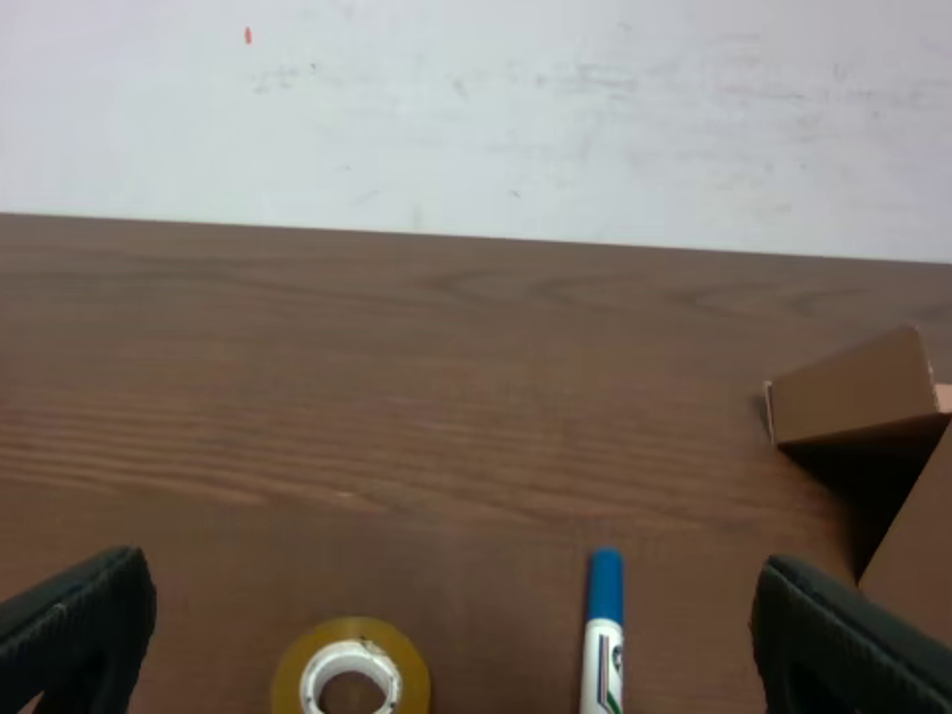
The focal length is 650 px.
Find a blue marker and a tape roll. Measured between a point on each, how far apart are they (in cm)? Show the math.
Blue marker: at (603, 631), depth ≈ 24.9 cm
Tape roll: at (359, 645), depth ≈ 23.8 cm
Offset across the image ≈ 9.3 cm
Depth offset = 24.9 − 23.8 = 1.1 cm
Straight-line distance = √(offset across the image² + depth offset²) = √(9.3² + 1.1²) = 9.4 cm
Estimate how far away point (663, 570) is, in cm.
29.3
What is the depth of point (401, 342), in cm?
44.9
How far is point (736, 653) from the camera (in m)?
0.259
